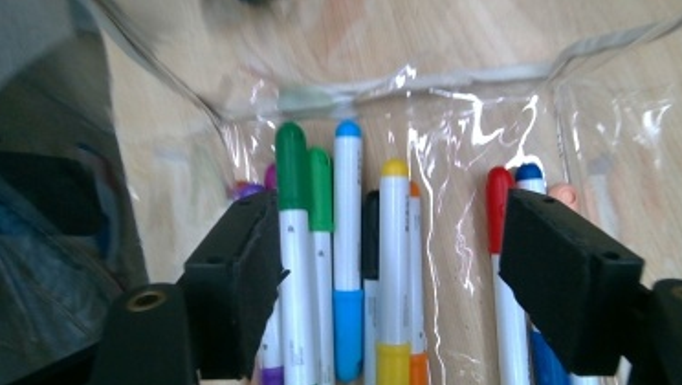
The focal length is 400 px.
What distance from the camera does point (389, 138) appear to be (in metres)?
0.227

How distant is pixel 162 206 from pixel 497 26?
0.726 feet

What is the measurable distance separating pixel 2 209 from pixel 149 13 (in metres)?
0.169

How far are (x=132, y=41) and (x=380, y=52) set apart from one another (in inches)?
5.71

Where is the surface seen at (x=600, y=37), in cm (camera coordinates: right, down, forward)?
(15.7, -9.4, 23.2)

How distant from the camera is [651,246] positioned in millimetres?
219

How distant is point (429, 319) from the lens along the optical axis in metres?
0.216

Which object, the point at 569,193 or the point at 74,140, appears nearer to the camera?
the point at 569,193

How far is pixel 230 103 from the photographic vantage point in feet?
0.754

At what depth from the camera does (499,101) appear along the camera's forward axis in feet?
0.748

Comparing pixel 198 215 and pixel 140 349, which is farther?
pixel 198 215

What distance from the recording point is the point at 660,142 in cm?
22.5

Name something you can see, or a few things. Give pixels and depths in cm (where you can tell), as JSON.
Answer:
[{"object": "green marker", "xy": [292, 244], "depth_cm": 19.6}, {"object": "yellow marker", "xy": [391, 272], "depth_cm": 19.6}, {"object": "red marker", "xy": [499, 235]}]

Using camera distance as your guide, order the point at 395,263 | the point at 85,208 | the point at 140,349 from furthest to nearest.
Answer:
the point at 85,208
the point at 395,263
the point at 140,349

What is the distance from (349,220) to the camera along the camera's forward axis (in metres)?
0.205

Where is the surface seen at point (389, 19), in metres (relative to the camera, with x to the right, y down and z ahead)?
(0.029, -0.104, 0.237)

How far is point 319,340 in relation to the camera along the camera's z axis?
0.641 feet

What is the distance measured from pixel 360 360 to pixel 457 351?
0.182 feet
